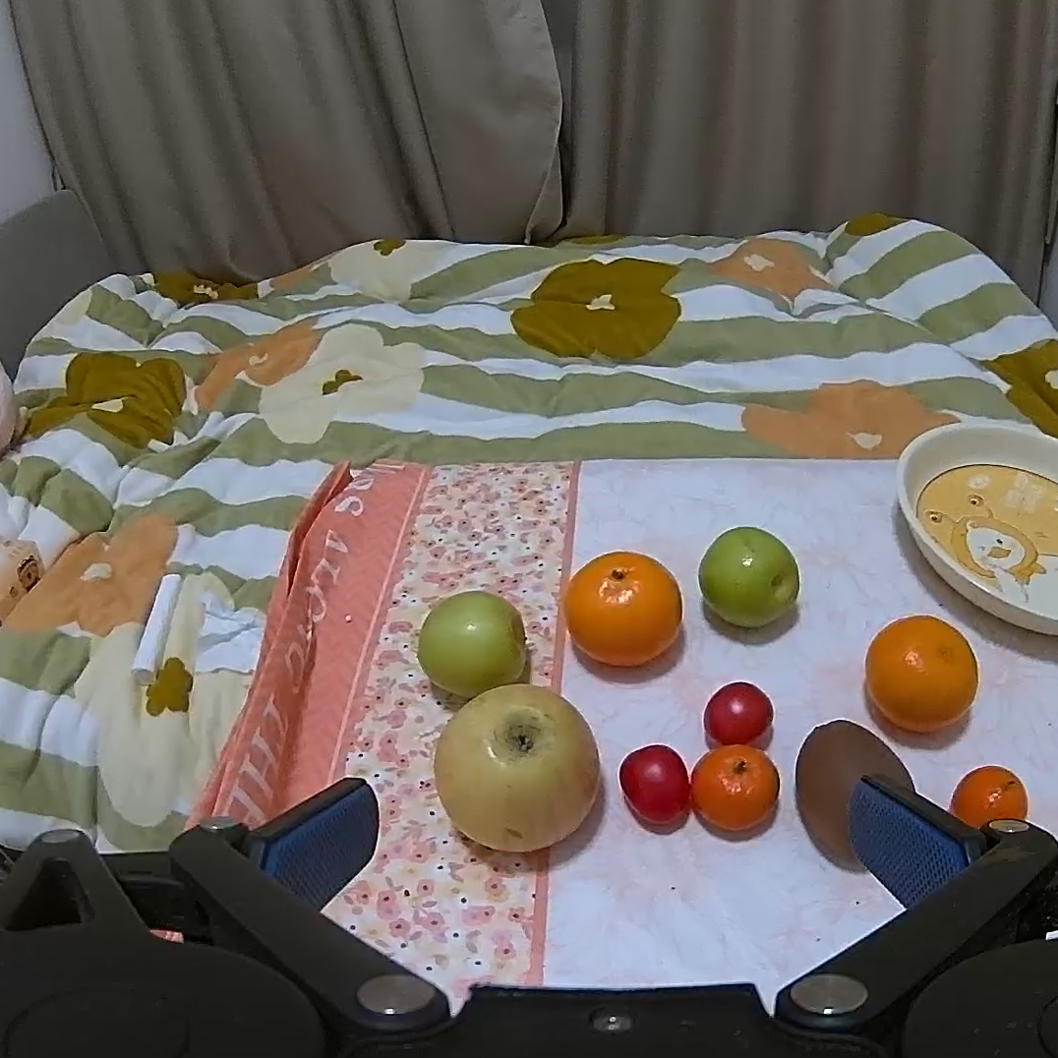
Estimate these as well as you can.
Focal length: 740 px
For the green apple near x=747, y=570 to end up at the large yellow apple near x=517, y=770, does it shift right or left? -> left
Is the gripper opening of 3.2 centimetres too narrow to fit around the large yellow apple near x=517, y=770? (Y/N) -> Y
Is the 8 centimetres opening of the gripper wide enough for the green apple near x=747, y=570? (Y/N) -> Y
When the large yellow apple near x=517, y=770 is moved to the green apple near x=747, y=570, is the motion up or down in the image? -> up
